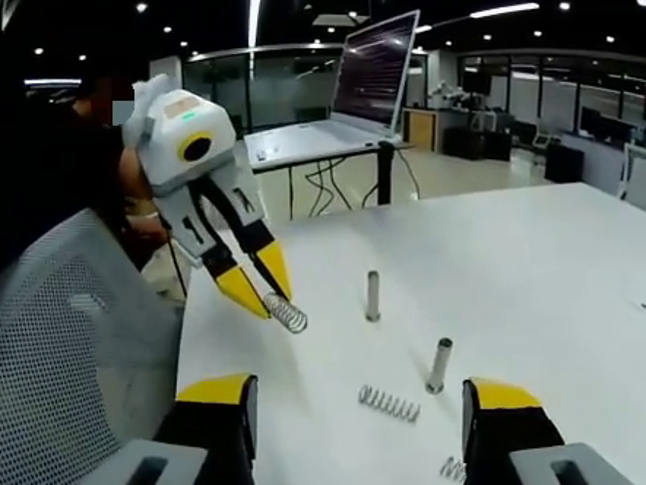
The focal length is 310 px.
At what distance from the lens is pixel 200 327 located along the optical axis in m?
0.333

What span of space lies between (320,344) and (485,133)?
5.056m

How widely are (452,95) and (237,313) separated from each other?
5.283 m

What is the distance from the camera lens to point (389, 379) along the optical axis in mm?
255

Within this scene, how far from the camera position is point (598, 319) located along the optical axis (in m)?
0.265

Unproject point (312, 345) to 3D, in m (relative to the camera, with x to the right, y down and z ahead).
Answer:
(-0.012, 0.104, 0.302)

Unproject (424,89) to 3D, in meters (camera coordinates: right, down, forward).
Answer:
(1.940, -3.040, 5.352)

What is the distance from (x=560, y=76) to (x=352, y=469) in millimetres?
6123

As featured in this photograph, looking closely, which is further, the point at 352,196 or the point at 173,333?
the point at 352,196

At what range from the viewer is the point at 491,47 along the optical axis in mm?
4408

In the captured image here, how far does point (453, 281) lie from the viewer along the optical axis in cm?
38.0

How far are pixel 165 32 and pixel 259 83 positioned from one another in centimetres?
217.3

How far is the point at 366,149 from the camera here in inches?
19.81

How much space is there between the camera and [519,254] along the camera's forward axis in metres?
0.422

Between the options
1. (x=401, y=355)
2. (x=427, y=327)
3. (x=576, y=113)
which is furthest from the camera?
(x=576, y=113)

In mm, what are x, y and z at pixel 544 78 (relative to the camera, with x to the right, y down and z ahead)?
(3845, -2994, 3885)

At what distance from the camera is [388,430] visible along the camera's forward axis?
20.7cm

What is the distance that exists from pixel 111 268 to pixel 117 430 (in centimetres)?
16.4

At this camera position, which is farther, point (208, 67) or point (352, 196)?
point (208, 67)

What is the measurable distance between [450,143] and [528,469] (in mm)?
5135

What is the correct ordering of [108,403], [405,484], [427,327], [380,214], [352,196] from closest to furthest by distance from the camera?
[405,484]
[108,403]
[427,327]
[380,214]
[352,196]

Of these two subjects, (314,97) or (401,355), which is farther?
(314,97)

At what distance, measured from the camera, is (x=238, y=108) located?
17.958ft
